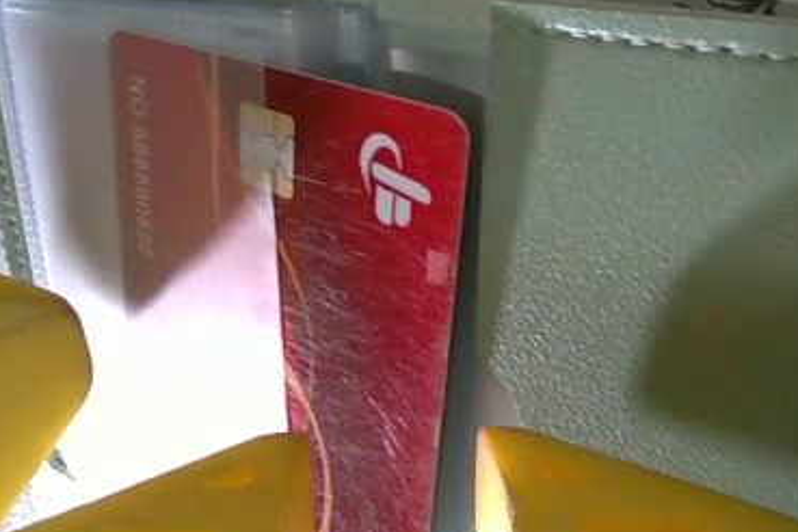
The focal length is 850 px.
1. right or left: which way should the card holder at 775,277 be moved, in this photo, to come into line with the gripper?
Left
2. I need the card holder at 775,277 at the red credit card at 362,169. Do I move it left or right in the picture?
Left
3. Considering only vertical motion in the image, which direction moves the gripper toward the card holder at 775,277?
Up
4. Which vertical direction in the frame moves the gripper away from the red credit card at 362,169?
Down
